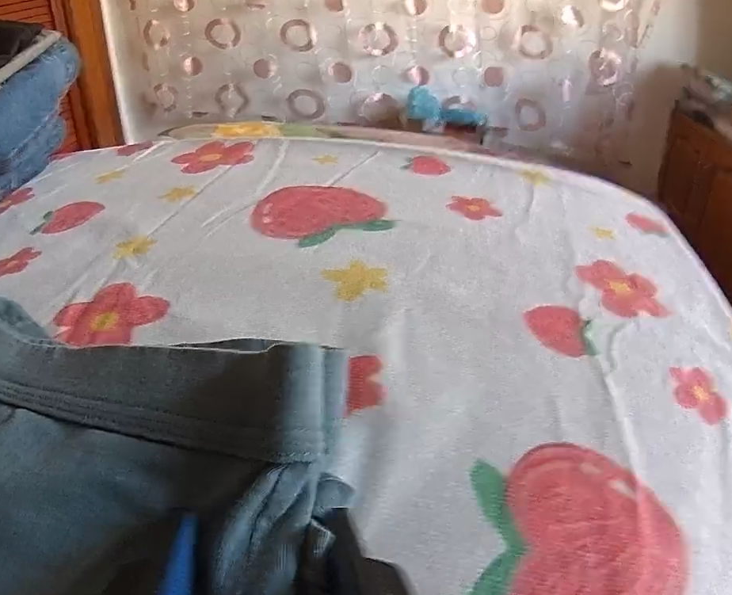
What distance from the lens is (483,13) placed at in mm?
1694

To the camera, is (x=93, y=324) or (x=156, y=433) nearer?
(x=156, y=433)

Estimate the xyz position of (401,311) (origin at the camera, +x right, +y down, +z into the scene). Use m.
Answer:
(0.015, 0.006, 0.215)

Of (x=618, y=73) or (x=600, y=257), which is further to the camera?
(x=618, y=73)

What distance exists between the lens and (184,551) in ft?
0.274

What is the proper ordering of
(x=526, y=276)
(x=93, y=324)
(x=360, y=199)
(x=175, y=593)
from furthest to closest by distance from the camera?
(x=360, y=199) → (x=526, y=276) → (x=93, y=324) → (x=175, y=593)

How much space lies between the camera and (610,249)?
288 millimetres

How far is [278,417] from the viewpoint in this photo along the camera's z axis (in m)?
0.121

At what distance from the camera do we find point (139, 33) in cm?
184.5

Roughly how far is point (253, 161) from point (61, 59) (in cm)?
21.3

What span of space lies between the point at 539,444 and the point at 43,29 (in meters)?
0.486

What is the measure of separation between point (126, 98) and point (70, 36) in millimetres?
1062

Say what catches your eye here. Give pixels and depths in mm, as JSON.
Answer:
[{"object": "waistband", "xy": [135, 391], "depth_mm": 136}]

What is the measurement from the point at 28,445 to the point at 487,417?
15.1cm

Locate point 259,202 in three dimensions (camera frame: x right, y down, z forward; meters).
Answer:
(-0.062, -0.059, 0.304)

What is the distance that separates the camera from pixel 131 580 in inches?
2.76

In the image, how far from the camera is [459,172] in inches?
14.30

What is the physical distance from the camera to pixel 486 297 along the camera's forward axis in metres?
0.229
